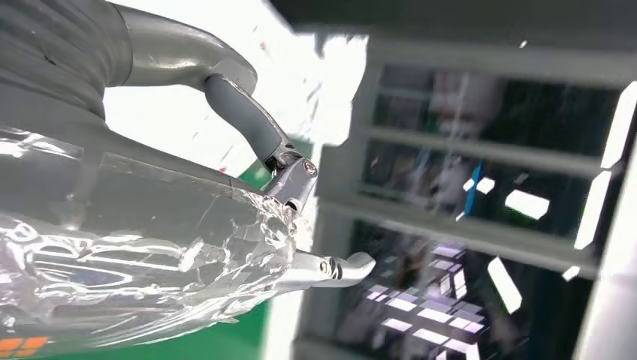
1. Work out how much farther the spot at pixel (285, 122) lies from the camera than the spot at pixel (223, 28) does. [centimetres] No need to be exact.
14
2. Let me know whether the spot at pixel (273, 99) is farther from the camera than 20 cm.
Yes
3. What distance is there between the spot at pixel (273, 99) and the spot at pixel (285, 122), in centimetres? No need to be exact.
5
